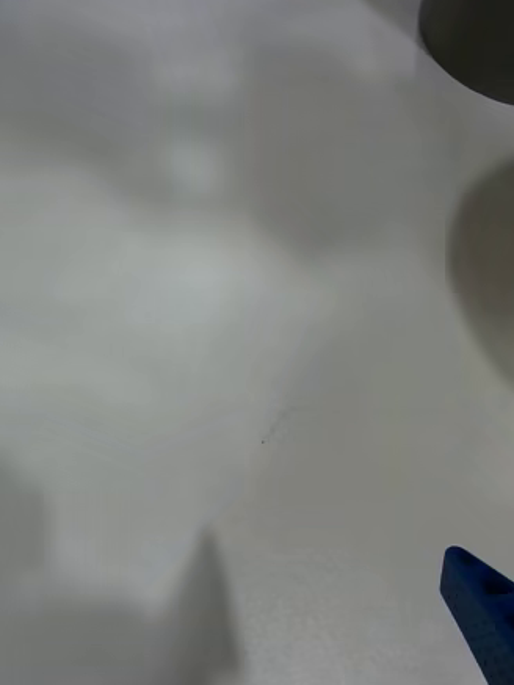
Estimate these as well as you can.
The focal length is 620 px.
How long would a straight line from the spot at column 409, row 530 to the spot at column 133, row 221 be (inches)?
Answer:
9.8 in
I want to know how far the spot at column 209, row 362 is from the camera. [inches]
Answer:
14.1 in
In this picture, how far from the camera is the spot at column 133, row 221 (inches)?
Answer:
15.5 in
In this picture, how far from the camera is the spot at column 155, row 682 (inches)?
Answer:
10.8 in
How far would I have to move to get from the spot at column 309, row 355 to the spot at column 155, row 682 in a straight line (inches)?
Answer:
7.8 in
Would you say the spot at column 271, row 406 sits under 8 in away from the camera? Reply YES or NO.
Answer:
NO
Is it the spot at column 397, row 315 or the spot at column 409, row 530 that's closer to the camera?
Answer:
the spot at column 409, row 530
